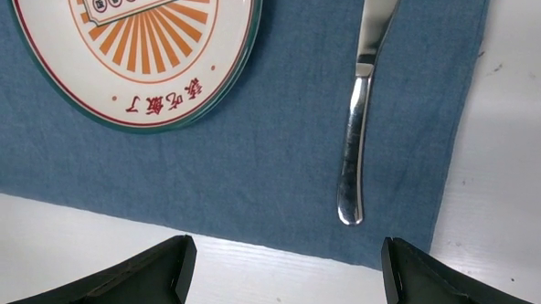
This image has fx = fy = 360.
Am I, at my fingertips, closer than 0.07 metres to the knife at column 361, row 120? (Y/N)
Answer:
N
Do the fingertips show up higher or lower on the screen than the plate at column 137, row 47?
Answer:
Lower
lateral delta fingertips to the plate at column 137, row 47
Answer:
Left by 0.119 metres
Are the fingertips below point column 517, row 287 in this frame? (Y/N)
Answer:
N
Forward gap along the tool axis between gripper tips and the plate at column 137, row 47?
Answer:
~0.179 metres
